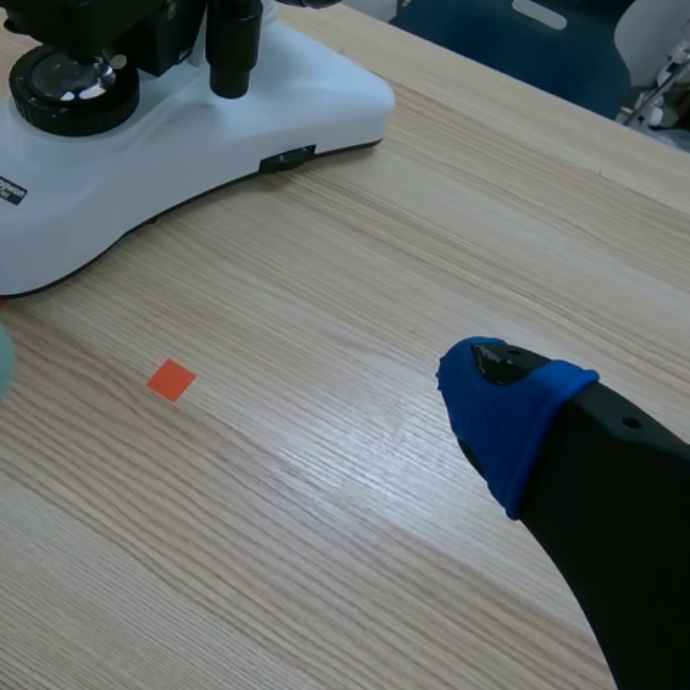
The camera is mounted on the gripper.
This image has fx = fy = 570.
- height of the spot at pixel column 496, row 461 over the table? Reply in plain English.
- Its height is 187 millimeters.
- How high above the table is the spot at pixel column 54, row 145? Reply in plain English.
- It's 71 millimeters up.
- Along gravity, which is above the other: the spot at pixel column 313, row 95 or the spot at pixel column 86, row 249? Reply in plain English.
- It's the spot at pixel column 313, row 95.
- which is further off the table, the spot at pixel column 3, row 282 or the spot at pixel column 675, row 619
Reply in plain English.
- It's the spot at pixel column 675, row 619.
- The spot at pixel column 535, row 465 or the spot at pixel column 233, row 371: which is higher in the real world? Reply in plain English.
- It's the spot at pixel column 535, row 465.
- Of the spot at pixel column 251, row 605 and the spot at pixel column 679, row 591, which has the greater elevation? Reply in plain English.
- The spot at pixel column 679, row 591 is higher.
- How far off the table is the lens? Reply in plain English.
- It's 279 millimeters up.
